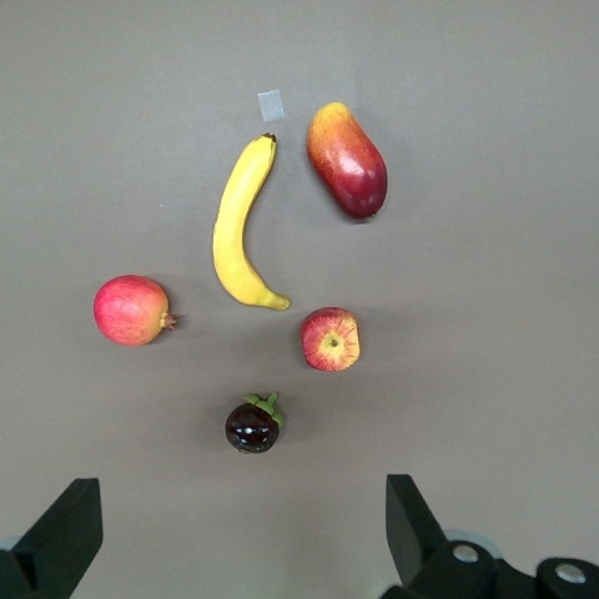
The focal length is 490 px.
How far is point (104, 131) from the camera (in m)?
0.527
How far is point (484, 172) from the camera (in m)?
0.531
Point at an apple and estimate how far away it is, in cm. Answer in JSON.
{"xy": [330, 336], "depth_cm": 50.7}
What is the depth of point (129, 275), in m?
0.526
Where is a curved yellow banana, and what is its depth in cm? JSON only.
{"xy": [238, 277], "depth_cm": 53.0}
